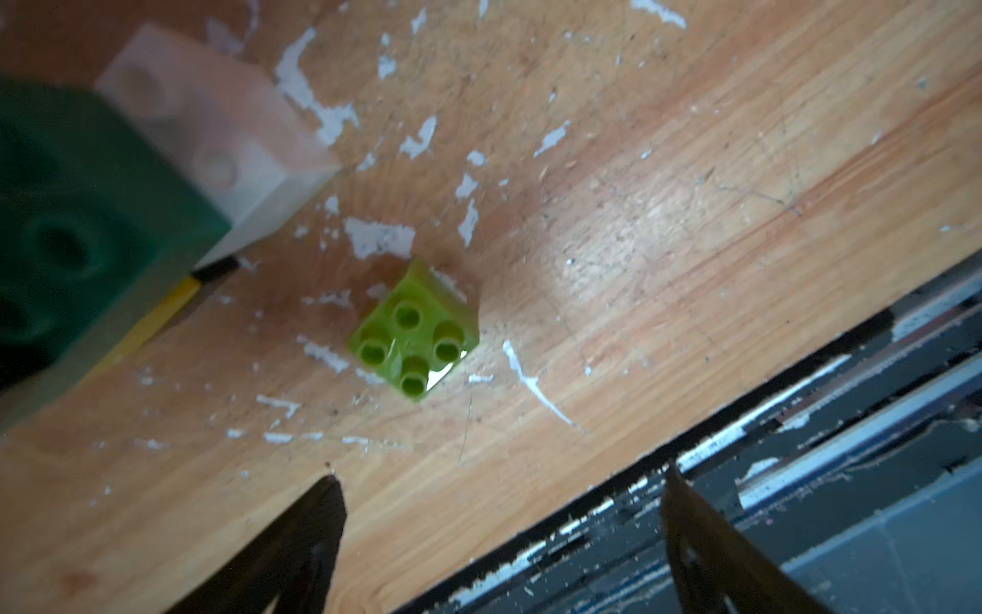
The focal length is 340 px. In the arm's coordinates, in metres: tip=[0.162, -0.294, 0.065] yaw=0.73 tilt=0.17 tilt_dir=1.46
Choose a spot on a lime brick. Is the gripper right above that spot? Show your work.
Lime brick: pixel (415, 332)
Going straight down, the gripper lands at: (481, 384)
Gap right in the picture ≈ -0.022 m
Gap up in the picture ≈ 0.034 m
Picture right, in the arm's axes = (cos(yaw), sin(yaw)) = (cos(0.73), sin(0.73)) = (0.745, 0.667)
Picture up, in the arm's axes = (-sin(yaw), cos(yaw)) = (-0.667, 0.745)
Move = gap right × picture right + gap up × picture up = -0.022 × (0.745, 0.667) + 0.034 × (-0.667, 0.745) = (-0.039, 0.011) m
New position = tip + move = (0.162, -0.294) + (-0.039, 0.011) = (0.123, -0.283) m
Distance to move = √((-0.039)² + 0.011²) = 0.041 m
Lined up (within 0.02 m)? 0.041 ≥ 0.02, so no
